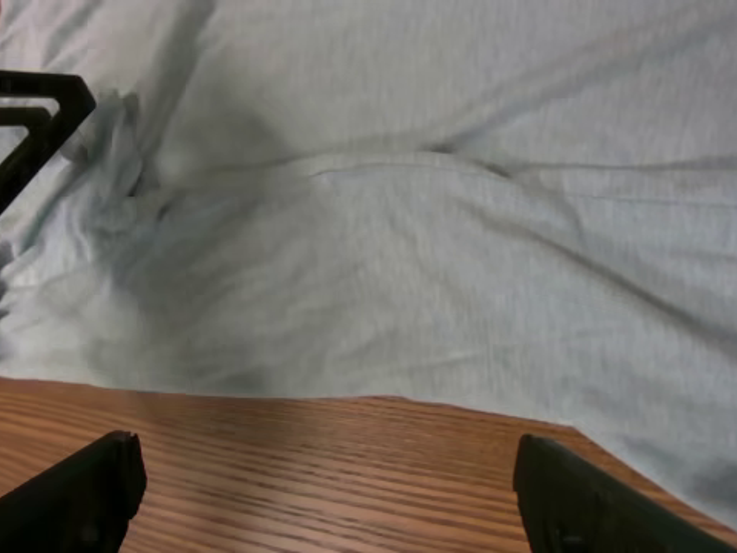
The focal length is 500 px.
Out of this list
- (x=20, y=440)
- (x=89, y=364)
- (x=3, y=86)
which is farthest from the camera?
(x=20, y=440)

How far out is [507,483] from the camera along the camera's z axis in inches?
9.05

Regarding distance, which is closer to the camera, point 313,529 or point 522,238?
point 522,238

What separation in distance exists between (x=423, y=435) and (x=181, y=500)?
0.158 meters

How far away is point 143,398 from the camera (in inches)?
11.84

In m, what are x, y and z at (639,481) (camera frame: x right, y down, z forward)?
(0.111, 0.084, 0.213)

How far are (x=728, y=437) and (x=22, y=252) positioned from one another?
0.417m

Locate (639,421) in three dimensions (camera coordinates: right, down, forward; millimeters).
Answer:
(110, 59, 212)

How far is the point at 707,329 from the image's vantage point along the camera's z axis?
0.669 ft

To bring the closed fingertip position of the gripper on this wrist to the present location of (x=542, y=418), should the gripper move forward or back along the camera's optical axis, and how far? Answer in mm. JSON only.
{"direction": "forward", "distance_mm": 129}

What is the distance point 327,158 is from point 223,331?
11.3 centimetres

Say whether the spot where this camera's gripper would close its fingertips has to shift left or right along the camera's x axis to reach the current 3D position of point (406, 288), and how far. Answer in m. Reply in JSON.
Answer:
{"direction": "right", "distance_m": 0.026}

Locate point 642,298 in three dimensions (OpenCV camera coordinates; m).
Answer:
(0.111, 0.009, 0.211)

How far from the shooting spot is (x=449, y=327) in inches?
9.32

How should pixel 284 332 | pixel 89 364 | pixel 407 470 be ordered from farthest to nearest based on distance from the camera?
pixel 89 364
pixel 284 332
pixel 407 470

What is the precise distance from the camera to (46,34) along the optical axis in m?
0.326

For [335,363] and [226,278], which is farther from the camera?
[226,278]

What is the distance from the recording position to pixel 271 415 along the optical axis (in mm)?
270

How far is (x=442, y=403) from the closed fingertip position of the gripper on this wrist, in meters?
0.154

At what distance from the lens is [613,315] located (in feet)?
0.704

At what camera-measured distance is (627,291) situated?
0.698 feet

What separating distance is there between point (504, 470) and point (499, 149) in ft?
0.475

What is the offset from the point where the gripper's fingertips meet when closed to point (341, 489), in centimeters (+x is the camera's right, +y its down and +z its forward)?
(-0.6, 7.5, 16.2)

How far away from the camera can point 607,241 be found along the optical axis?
0.215 meters

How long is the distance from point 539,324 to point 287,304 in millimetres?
125

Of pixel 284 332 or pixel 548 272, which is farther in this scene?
pixel 284 332

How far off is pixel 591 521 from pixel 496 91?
19.7 centimetres
